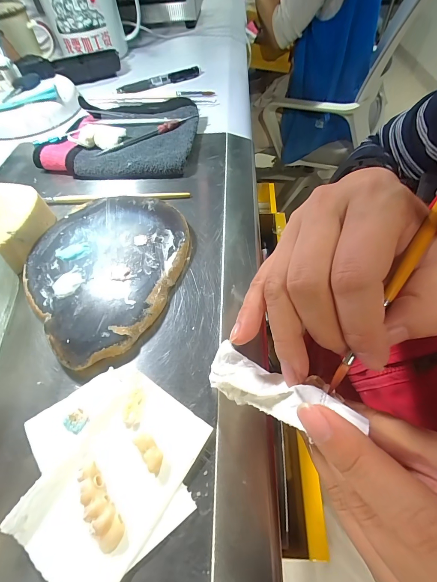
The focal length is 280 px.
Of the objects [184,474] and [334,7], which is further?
[334,7]

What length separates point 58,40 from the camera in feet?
1.599

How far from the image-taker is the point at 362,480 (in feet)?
0.287

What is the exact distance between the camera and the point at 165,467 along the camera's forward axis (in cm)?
14.5

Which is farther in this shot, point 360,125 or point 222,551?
point 360,125

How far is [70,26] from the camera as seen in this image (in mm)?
450

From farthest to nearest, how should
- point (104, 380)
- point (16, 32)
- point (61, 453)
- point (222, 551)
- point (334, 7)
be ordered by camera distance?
point (334, 7), point (16, 32), point (104, 380), point (61, 453), point (222, 551)

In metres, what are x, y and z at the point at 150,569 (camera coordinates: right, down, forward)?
(-0.031, 0.127, 0.127)

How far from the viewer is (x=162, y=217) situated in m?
0.241

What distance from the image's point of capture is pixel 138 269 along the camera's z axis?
21.1 centimetres

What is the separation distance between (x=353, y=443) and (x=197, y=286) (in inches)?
5.72

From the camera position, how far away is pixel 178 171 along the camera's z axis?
28.7cm

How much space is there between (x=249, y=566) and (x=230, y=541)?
0.52 inches

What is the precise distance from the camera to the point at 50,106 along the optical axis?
359 mm

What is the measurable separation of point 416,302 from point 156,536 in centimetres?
16.1

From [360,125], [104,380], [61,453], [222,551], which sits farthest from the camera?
[360,125]

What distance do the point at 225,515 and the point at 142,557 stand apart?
4.2 cm

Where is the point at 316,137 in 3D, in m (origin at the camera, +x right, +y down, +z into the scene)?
(0.370, -0.578, 1.048)

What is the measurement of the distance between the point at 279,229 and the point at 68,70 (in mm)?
414

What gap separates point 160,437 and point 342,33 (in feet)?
3.897

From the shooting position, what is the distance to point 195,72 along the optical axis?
1.478ft

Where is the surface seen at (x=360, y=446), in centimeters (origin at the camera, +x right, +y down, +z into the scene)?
(4.6, 5.1, 9.1)

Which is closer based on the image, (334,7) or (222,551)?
(222,551)
